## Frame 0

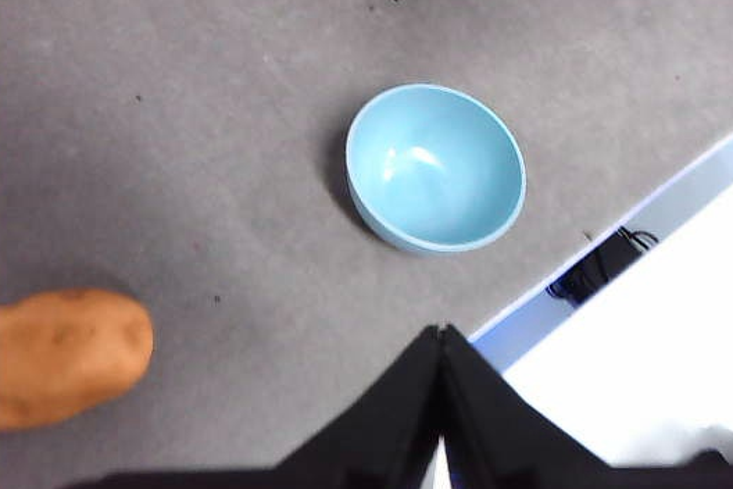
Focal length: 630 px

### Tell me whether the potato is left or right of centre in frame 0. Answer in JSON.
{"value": "left"}

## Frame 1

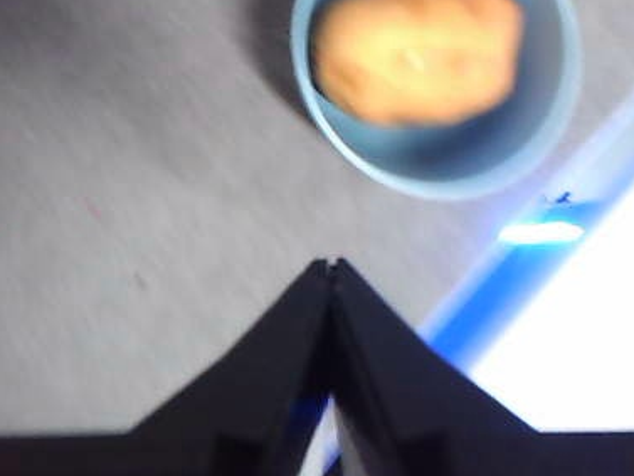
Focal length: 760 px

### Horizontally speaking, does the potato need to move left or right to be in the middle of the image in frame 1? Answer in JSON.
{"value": "left"}

